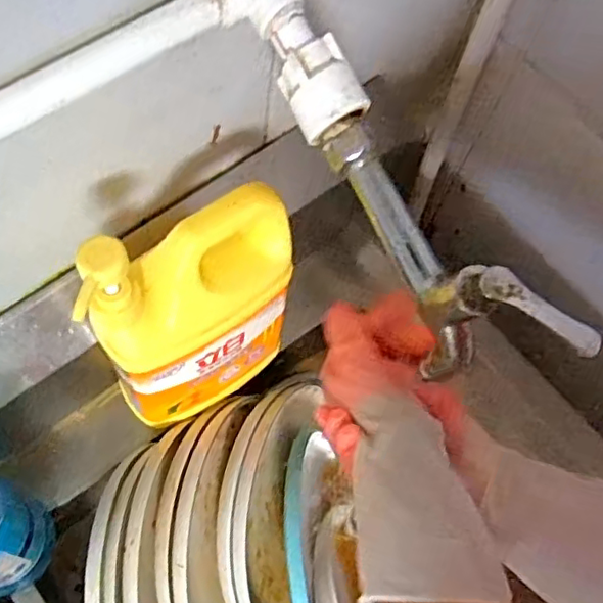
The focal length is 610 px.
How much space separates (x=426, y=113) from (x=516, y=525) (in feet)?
1.508

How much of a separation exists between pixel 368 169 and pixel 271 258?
0.321 feet

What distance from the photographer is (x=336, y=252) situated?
2.275ft

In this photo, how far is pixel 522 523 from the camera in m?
0.422

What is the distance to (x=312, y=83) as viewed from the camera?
0.366 m

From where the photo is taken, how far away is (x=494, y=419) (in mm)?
636

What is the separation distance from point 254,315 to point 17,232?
0.179 metres

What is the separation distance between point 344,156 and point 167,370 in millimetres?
192

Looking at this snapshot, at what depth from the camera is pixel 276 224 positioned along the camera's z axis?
432 mm

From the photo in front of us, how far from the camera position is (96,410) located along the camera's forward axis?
0.587 m

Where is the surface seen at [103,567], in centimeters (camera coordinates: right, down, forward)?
(-16.2, 21.8, 45.3)

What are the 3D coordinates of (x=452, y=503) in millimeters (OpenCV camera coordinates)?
(96, 132, 397)

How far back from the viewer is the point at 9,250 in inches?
16.71

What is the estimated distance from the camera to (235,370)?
532 millimetres

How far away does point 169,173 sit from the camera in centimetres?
49.1

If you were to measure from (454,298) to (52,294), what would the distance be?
0.989 ft

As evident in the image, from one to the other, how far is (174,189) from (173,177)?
1.3 centimetres

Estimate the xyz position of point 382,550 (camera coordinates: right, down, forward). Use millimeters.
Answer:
(47, 147, 350)
